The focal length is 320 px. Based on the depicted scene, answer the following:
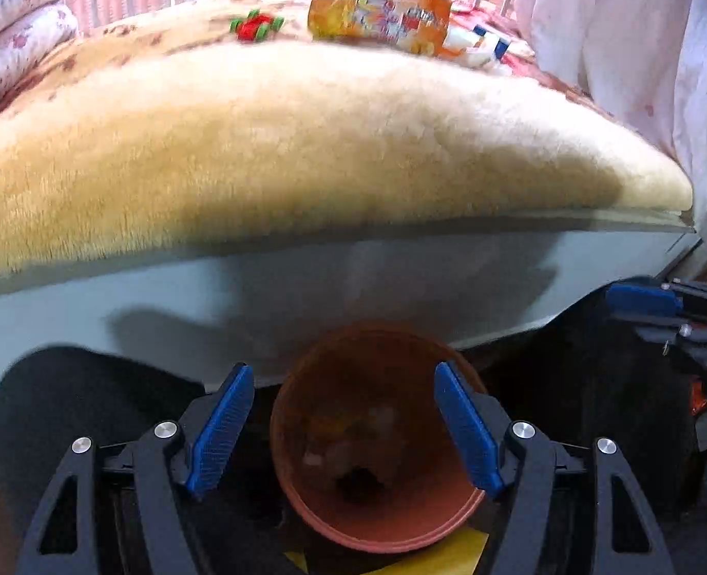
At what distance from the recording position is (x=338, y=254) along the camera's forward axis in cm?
22.5

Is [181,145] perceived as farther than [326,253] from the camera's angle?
No

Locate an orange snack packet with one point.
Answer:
(380, 17)

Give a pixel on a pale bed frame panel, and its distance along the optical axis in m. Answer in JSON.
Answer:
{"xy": [241, 290], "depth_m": 0.235}

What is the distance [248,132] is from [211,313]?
0.602ft

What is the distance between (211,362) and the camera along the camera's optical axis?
347mm

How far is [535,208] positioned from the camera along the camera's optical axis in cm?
18.5

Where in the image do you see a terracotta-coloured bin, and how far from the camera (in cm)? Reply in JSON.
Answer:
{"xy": [375, 439], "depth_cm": 42.5}

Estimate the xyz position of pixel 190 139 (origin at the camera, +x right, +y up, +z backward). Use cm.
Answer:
(-6.7, 6.1, -10.7)

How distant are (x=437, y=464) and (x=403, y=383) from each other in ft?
0.411

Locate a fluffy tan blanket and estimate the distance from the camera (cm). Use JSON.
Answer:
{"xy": [267, 161], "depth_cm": 11.8}

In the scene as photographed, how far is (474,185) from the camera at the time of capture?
0.152 meters

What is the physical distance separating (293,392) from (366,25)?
369 mm

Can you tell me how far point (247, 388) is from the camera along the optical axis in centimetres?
10.5

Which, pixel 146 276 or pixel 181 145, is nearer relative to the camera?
pixel 181 145

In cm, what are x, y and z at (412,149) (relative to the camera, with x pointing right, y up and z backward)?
(2.8, 6.4, -13.5)

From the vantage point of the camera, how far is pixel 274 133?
117 mm

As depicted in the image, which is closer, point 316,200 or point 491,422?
point 491,422

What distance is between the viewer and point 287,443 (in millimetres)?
268

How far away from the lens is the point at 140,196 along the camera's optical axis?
106mm

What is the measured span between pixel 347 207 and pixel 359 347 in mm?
231
